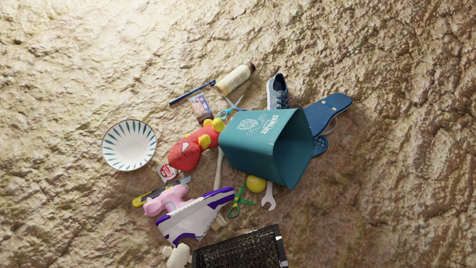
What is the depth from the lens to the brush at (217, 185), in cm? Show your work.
Edge pixels: (221, 149), (216, 230)
True size across the view ~ 26.0 cm
Size in the image = sqrt((221 - 216)**2 + (230 - 149)**2) = 81 px
Focal length ~ 340 px
Distance = focal length * true size / size in the image = 340 * 26.0 / 81 = 109.1 cm
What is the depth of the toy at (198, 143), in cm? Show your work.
Edge pixels: (173, 167), (222, 120)
True size across the view ~ 22.1 cm
Size in the image = sqrt((222 - 173)**2 + (167 - 120)**2) = 68 px
Distance = focal length * true size / size in the image = 340 * 22.1 / 68 = 110.5 cm
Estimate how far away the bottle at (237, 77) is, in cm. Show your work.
Edge pixels: (218, 92), (253, 64)
True size across the view ~ 16.4 cm
Size in the image = sqrt((253 - 218)**2 + (92 - 64)**2) = 45 px
Distance = focal length * true size / size in the image = 340 * 16.4 / 45 = 123.9 cm
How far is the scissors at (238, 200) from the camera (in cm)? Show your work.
Edge pixels: (244, 182), (228, 218)
True size across the view ~ 12.5 cm
Size in the image = sqrt((244 - 228)**2 + (218 - 182)**2) = 39 px
Distance = focal length * true size / size in the image = 340 * 12.5 / 39 = 109.0 cm
